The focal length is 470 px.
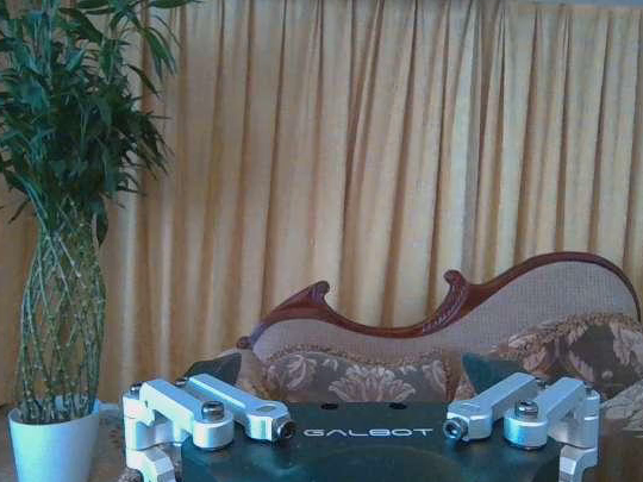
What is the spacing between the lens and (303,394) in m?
1.647

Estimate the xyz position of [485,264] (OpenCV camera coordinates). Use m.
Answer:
(0.892, 0.130, 2.532)

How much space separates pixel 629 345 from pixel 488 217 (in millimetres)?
1010

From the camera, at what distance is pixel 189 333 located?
8.339ft

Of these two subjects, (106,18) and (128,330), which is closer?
(106,18)

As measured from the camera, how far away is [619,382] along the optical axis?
5.393 ft

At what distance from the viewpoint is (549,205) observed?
2516mm

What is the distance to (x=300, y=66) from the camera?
248.9 centimetres

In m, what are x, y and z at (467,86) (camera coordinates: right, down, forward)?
(0.764, -0.810, 2.455)

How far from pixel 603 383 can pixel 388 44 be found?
1.879 m

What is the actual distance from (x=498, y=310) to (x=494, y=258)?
0.649 meters

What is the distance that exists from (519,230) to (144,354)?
2141 mm

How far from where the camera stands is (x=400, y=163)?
250.2 centimetres

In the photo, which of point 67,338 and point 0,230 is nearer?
point 67,338

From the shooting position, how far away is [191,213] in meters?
2.515

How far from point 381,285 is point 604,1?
1.857m

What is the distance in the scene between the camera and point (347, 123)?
8.155 ft

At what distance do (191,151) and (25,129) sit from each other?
2.917 ft

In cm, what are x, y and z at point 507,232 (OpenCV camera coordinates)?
(100.6, -4.5, 251.0)

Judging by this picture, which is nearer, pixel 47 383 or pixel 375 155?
pixel 47 383

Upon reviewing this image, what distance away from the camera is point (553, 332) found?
172.5 cm
